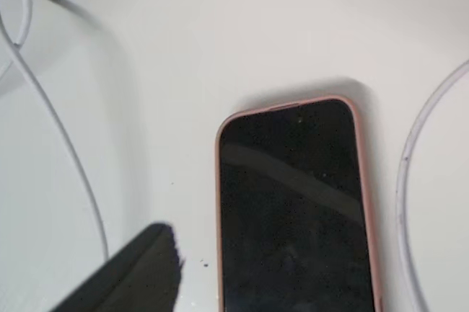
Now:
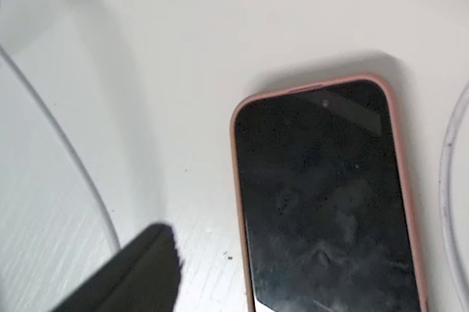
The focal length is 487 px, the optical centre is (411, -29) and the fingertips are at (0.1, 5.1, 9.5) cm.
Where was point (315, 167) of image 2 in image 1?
[287, 176]
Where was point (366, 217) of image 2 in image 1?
[330, 223]
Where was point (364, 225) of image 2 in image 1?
[327, 229]
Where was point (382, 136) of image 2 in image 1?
[347, 149]
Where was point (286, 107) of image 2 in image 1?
[266, 123]
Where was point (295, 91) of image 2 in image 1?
[274, 109]
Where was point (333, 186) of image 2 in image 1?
[302, 194]
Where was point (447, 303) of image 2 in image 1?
[399, 303]
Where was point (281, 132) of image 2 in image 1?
[259, 146]
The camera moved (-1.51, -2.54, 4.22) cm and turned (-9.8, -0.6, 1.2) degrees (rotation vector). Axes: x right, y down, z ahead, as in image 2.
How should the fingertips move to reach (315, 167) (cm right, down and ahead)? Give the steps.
Same point in image 1: (287, 176)
Lens distortion: small
With the camera's turn undone = (287, 176) rotated by (9.8, 0.6, -1.2) degrees = (302, 86)
Shift in y = 86 - 167 = -81 px
Pixels from centre = 86 - (-29) = 115 px
Depth = (focal length * move down - pixels from centre * move ahead) / shift = (487 * (-2.54) - 115 * 4.22) / (-81) = (-1236.98 - 485.3) / (-81) = -1722.28 / (-81) = 21.3 cm
Right of the camera ≈ -4.2 cm
Down from the camera ≈ 8.0 cm
Offset = (right, down, depth) - fingertips = (-4.2, 8.0, 21.3) - (0.1, 5.1, 9.5) = (-4.3, 2.9, 11.8) cm
Is that point where the fingertips would close? no
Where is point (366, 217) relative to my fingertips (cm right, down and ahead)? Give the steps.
Same point in image 1: (330, 223)
Lens distortion: small
With the camera's turn undone = (330, 223) rotated by (9.8, 0.6, -1.2) degrees = (345, 126)
Shift in y = 126 - 217 = -91 px
Pixels from centre = 126 - (-29) = 155 px
Depth = (focal length * move down - pixels from centre * move ahead) / shift = (487 * (-2.54) - 155 * 4.22) / (-91) = (-1236.98 - 654.1) / (-91) = -1891.08 / (-91) = 20.8 cm
Right of the camera ≈ -1.9 cm
Down from the camera ≈ 9.9 cm
Offset = (right, down, depth) - fingertips = (-1.9, 9.9, 20.8) - (0.1, 5.1, 9.5) = (-2.0, 4.8, 11.3) cm
Is that point where the fingertips would close? no
